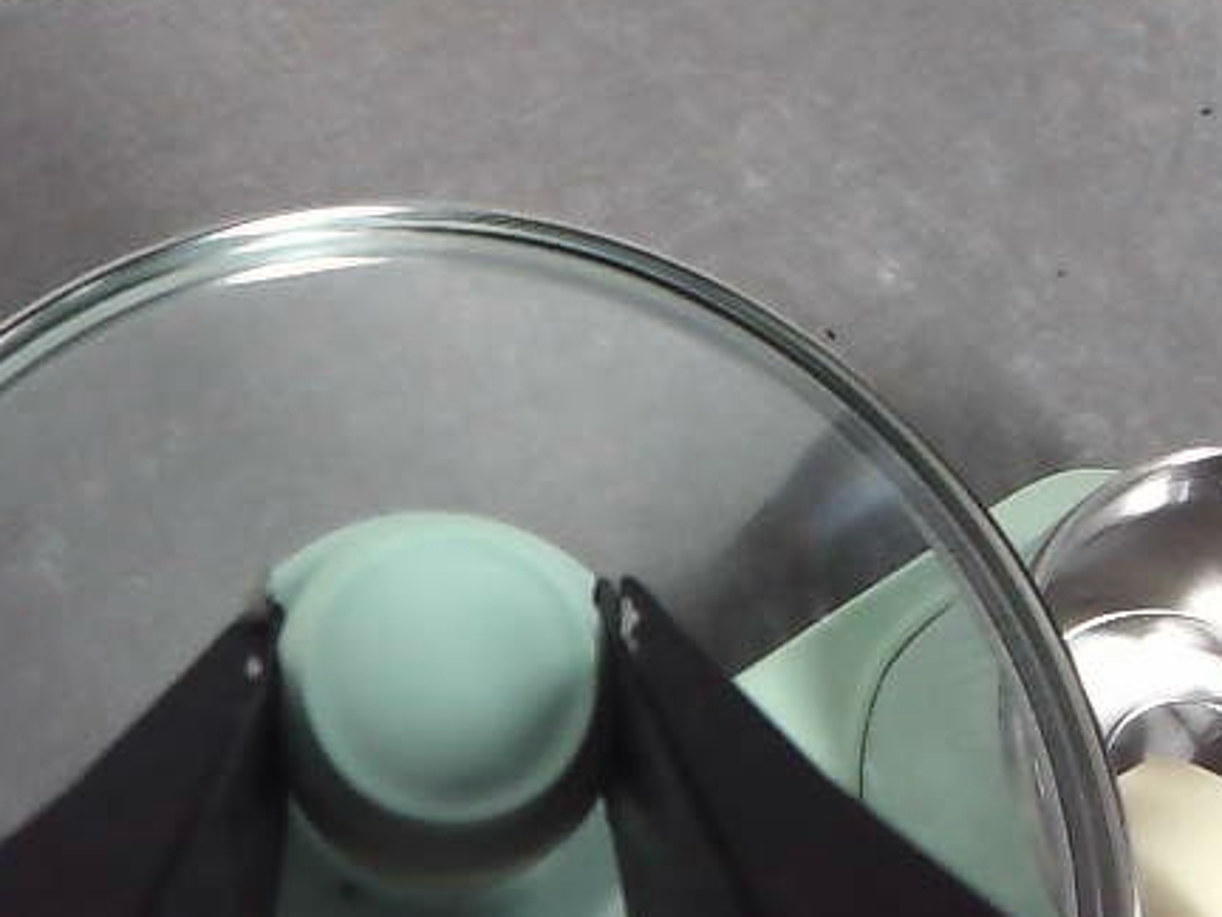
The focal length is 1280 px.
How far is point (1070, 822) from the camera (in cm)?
14.7
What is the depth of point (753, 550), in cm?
41.2
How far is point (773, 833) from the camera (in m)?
0.079
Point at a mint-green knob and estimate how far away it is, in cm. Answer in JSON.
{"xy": [439, 635], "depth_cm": 10.8}
